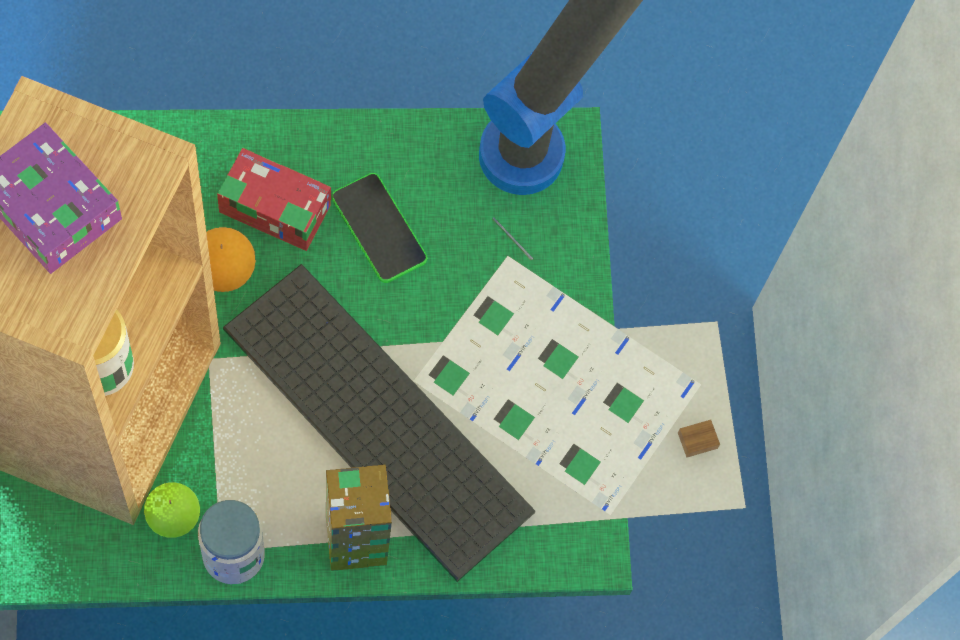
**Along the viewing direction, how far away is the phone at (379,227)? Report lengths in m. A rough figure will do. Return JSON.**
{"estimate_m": 2.7}

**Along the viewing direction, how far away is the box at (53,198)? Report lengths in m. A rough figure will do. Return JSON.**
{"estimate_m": 2.0}

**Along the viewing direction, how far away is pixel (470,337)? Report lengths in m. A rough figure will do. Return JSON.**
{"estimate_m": 2.7}

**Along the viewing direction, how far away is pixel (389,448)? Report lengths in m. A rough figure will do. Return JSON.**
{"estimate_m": 2.6}

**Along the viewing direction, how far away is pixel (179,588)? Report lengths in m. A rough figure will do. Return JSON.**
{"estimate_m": 2.5}

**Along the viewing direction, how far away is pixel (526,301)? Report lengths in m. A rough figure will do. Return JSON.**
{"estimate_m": 2.7}

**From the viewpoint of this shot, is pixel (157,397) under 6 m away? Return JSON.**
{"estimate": true}

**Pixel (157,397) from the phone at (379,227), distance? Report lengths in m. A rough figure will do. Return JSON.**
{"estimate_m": 0.4}

